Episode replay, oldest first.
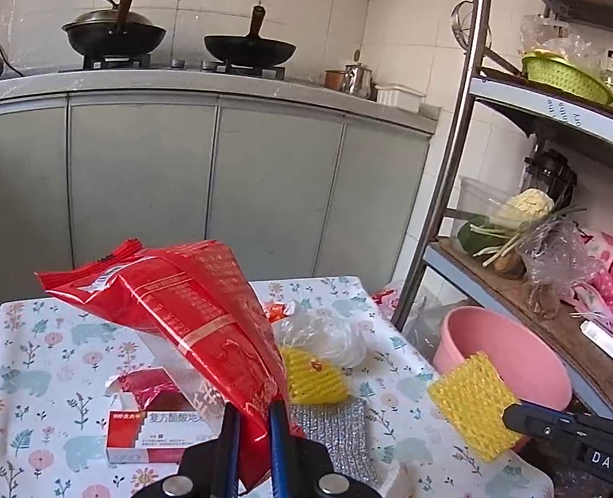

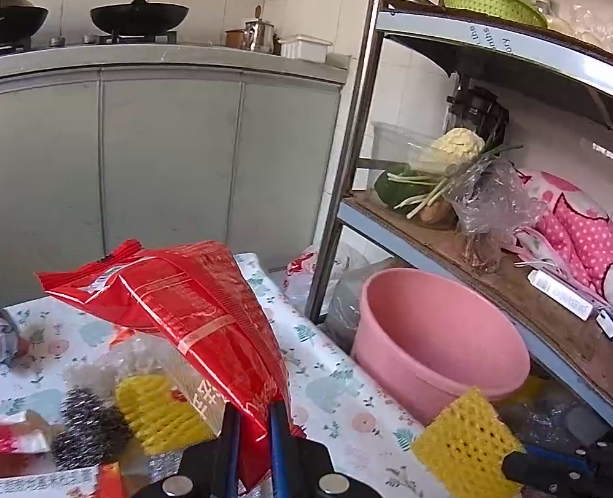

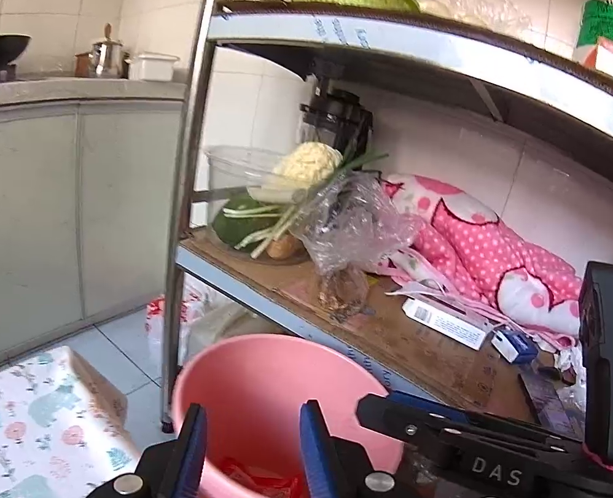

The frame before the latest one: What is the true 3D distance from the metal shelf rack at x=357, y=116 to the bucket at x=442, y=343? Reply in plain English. The segment joining the metal shelf rack at x=357, y=116 and the bucket at x=442, y=343 has a length of 17.1 inches.
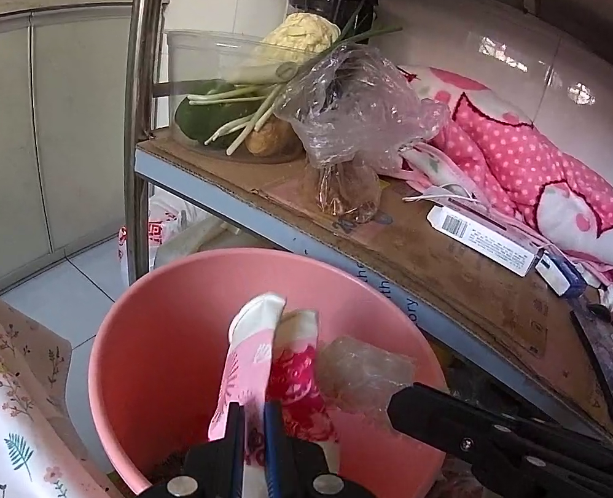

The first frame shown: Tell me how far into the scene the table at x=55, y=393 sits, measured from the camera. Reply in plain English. The estimated depth of the table at x=55, y=393 from the camera is 11.2 inches.
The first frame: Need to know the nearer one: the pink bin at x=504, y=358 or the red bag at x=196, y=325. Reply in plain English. Between the red bag at x=196, y=325 and the pink bin at x=504, y=358, the nearer to the camera turns out to be the red bag.
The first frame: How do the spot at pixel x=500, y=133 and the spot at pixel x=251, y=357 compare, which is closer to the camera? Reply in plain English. When the spot at pixel x=500, y=133 and the spot at pixel x=251, y=357 are compared by distance to the camera, the closer is the spot at pixel x=251, y=357.
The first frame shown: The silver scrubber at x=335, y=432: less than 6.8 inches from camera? No
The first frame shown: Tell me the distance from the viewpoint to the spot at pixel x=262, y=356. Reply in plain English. The camera's distance to the spot at pixel x=262, y=356 comes out to 4.9 inches.
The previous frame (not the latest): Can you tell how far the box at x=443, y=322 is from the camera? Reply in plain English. As far as I can tell, the box at x=443, y=322 is 20.3 inches from the camera.
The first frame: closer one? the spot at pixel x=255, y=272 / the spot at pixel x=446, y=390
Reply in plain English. Out of the spot at pixel x=255, y=272 and the spot at pixel x=446, y=390, closest to the camera is the spot at pixel x=446, y=390.
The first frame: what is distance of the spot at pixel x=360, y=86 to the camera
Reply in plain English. As far as I can tell, the spot at pixel x=360, y=86 is 54.9 inches from the camera.
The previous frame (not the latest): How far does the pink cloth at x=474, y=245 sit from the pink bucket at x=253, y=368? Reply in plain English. The Euclidean distance from the pink bucket at x=253, y=368 to the pink cloth at x=474, y=245 measures 17.5 inches.
